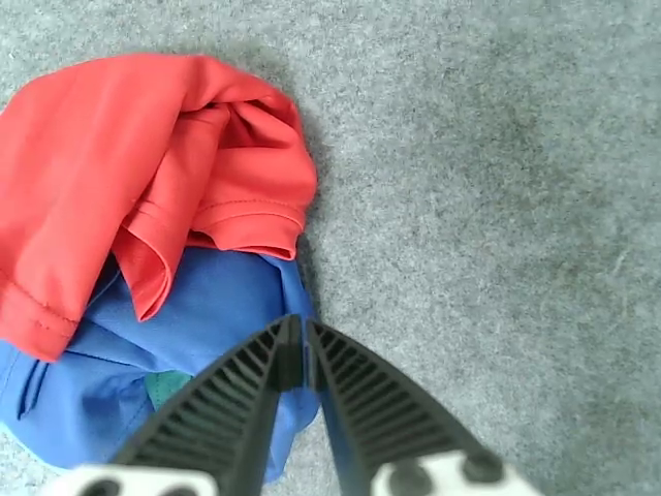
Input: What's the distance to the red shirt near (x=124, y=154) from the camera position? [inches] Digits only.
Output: 8.2
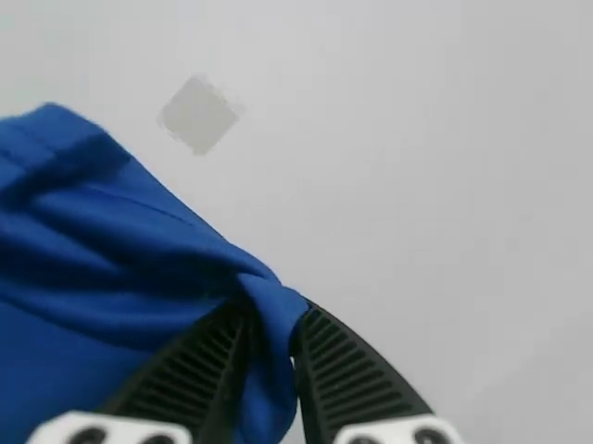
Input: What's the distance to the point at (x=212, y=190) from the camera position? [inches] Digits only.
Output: 13.7
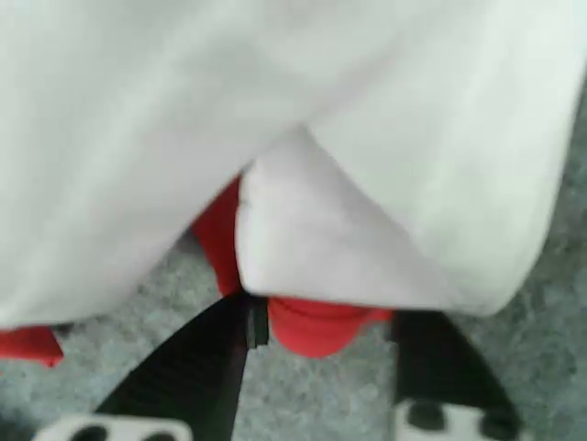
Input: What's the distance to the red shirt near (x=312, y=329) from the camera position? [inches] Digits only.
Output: 4.7
